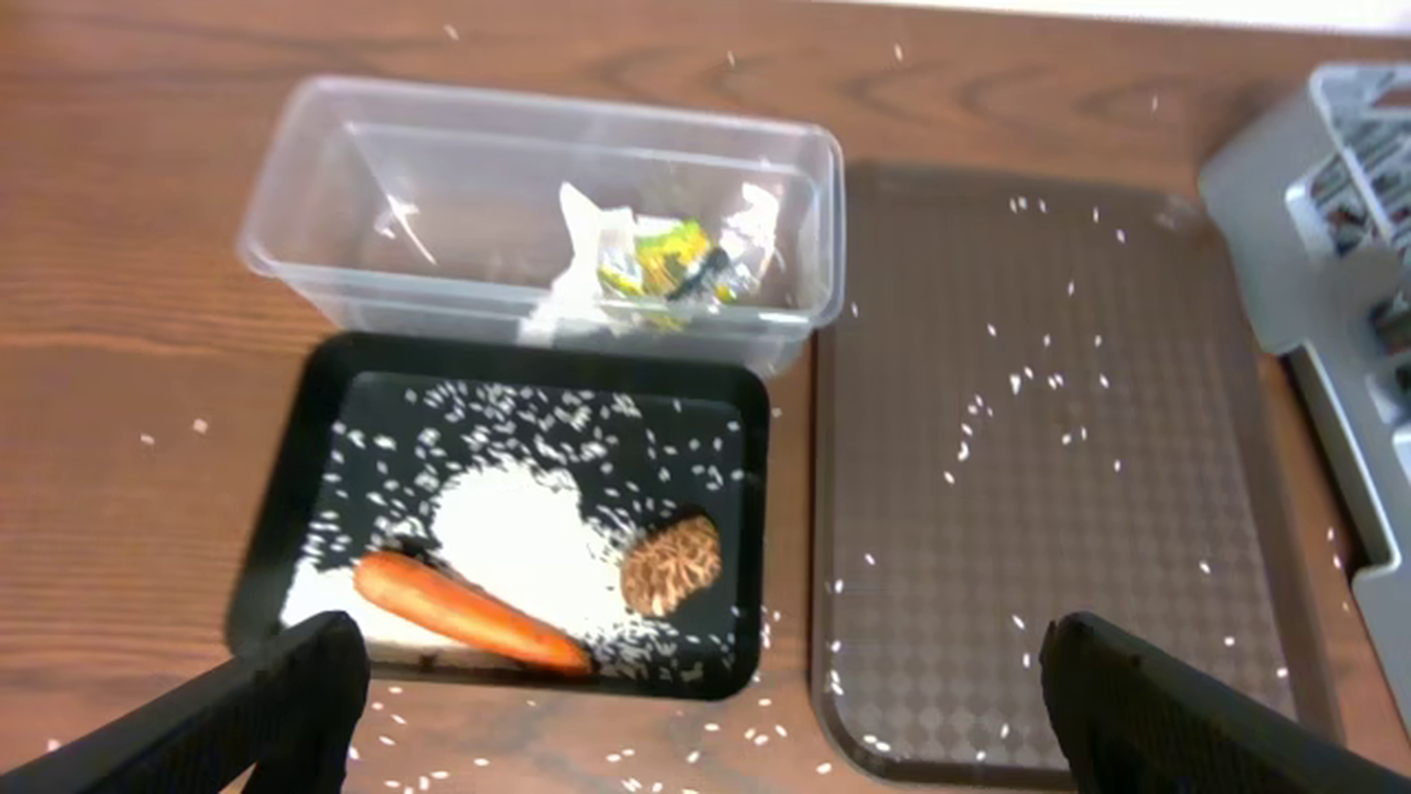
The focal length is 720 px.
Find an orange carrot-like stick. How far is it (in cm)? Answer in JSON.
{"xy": [404, 585], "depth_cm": 37.7}
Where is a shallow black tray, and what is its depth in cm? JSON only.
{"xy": [693, 398], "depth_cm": 45.5}
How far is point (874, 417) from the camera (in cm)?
45.9
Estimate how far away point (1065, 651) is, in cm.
9.3
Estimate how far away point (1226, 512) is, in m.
0.45
